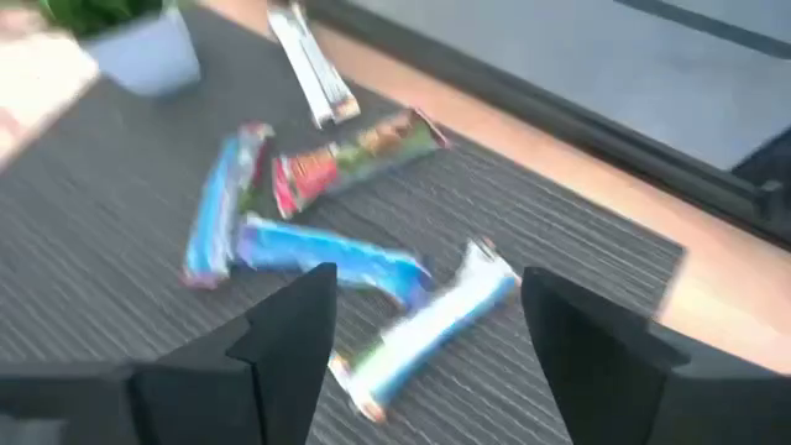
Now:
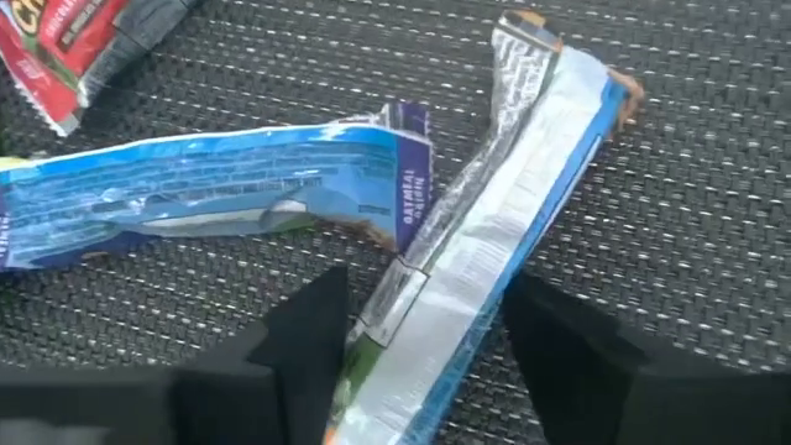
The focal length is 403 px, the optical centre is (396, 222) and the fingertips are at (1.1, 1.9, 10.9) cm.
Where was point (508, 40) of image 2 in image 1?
[476, 249]
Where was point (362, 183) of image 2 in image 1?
[398, 282]
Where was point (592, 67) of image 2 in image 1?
[501, 271]
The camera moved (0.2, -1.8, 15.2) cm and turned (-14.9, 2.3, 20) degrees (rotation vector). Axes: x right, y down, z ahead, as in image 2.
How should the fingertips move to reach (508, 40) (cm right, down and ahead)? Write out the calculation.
In image 1: (476, 249)
Lens distortion: small
Without the rotation = (476, 249) rotated by (14.9, -2.3, -20) degrees = (447, 118)
Parallax in y = 118 − 40 = 78 px
Pixels from centre = 118 − 222 = -104 px
Depth = (focal length × move down − pixels from centre × move ahead) / parallax = (403 × (-1.8) − (-104) × 15.2) / 78 = (-725.4 − (-1580.8)) / 78 = 855.4 / 78 = 11.0 cm
Right of the camera = (x − centre x) × depth / focal length = (508 − 396) × 11.0 / 403 = 3.1 cm
Down from the camera = (y − centre y) × depth / focal length = (40 − 222) × 11.0 / 403 = -5.0 cm
Offset = (right, down, depth) − fingertips = (3.1, -5.0, 11.0) − (1.1, 1.9, 10.9) = (2.0, -6.9, 0.1) cm
If I closed now, would that point be between the fingertips? no
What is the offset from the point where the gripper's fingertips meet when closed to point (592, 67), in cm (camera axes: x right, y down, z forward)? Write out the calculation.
In image 1: (501, 271)
Lens distortion: small
Without the rotation = (501, 271) rotated by (14.9, -2.3, -20) degrees = (478, 131)
Parallax in x = 478 − 592 = -114 px
Pixels from centre = 478 − 396 = 82 px
Depth = (focal length × move right − pixels from centre × move ahead) / parallax = (403 × 0.2 − 82 × 15.2) / (-114) = (80.6 − 1246.4) / (-114) = -1165.8 / (-114) = 10.2 cm
Right of the camera = (x − centre x) × depth / focal length = (592 − 396) × 10.2 / 403 = 5.0 cm
Down from the camera = (y − centre y) × depth / focal length = (67 − 222) × 10.2 / 403 = -3.9 cm
Offset = (right, down, depth) − fingertips = (5.0, -3.9, 10.2) − (1.1, 1.9, 10.9) = (3.9, -5.8, -0.7) cm
If I closed now, would that point be between the fingertips? no
